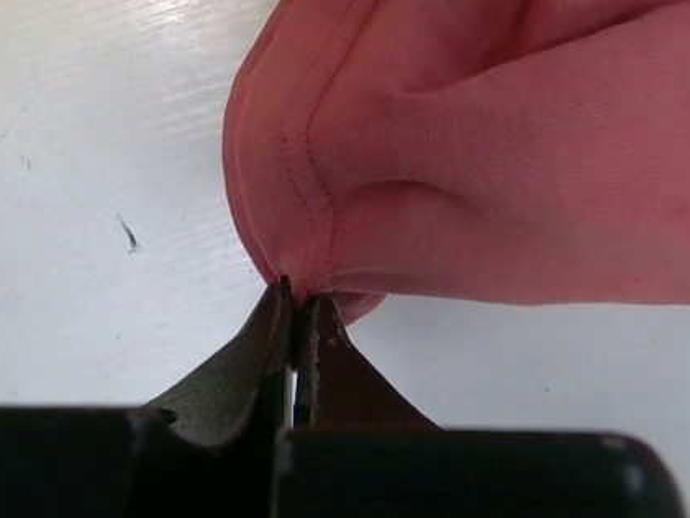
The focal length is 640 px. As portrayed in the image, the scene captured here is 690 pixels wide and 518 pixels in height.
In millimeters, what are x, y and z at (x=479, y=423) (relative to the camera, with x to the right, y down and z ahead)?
(52, 64, 254)

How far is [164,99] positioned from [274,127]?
4.7 cm

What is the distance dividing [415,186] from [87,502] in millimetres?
148

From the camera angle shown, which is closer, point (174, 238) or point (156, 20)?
point (156, 20)

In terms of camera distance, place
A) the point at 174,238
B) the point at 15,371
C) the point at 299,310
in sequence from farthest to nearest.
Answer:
the point at 15,371, the point at 174,238, the point at 299,310

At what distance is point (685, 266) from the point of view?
0.615 ft

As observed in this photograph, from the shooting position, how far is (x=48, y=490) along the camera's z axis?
0.032 meters

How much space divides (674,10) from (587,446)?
6.80 inches

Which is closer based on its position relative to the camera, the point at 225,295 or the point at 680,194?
the point at 680,194

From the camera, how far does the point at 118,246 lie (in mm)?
218

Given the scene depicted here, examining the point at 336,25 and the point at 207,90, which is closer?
the point at 336,25

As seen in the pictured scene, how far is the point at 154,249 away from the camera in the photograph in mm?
218

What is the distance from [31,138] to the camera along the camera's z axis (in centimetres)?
20.1

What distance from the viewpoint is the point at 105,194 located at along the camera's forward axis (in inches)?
8.25

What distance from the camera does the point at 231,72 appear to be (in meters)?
0.195

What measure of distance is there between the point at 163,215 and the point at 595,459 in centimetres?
19.6

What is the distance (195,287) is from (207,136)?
54 millimetres

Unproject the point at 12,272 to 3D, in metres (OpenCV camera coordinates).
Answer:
(-0.116, 0.005, 0.221)

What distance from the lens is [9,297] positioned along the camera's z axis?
0.737 feet

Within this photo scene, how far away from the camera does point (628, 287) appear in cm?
19.1

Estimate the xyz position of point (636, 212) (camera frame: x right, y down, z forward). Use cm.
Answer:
(8.0, -1.3, 17.6)

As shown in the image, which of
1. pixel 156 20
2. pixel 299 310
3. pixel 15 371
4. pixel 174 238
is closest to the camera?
pixel 299 310

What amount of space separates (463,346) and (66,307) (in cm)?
14.4
